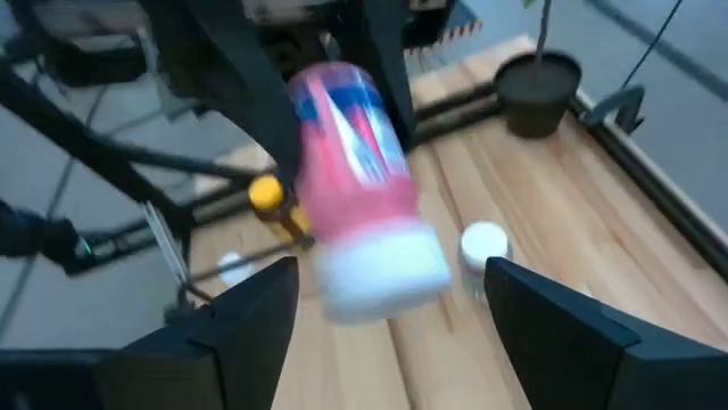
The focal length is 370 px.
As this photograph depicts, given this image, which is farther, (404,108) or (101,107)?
(101,107)

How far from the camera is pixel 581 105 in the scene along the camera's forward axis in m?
0.60

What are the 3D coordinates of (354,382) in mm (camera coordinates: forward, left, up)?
(445, 9, -210)

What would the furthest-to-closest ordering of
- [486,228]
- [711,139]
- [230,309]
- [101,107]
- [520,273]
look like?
[101,107] > [711,139] > [486,228] > [520,273] > [230,309]

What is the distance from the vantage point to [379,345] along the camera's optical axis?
46.1cm

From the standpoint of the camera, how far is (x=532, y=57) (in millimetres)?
593

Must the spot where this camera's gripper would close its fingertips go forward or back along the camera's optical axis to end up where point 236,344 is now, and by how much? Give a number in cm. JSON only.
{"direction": "back", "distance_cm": 4.3}

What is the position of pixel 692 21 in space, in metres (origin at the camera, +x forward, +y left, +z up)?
(1.783, -1.597, 0.897)

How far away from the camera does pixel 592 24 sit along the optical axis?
199.2 cm

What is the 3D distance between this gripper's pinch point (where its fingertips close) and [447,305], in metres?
0.43

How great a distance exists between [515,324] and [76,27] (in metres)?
0.18

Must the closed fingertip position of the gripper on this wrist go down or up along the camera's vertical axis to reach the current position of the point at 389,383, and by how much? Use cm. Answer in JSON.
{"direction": "down", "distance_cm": 18.7}

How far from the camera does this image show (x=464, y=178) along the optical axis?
2.013 feet

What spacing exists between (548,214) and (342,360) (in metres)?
0.35

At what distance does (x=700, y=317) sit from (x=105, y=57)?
1.916 ft

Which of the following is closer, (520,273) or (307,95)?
(520,273)

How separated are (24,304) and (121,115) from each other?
4.866ft

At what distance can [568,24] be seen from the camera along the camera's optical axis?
2047 millimetres

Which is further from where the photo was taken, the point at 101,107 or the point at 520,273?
the point at 101,107

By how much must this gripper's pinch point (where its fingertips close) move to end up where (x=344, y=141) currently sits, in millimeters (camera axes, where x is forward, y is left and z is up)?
(4, 16, 38)

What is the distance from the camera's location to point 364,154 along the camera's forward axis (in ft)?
0.36

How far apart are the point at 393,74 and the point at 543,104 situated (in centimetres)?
47.8

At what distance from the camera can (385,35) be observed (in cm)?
14.6

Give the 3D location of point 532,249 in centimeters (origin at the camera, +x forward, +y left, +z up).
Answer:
(51.4, -23.7, -6.0)

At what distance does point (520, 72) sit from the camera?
0.59 m

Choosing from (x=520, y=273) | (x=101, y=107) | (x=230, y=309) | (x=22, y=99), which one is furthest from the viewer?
(x=101, y=107)

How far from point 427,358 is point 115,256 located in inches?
25.65
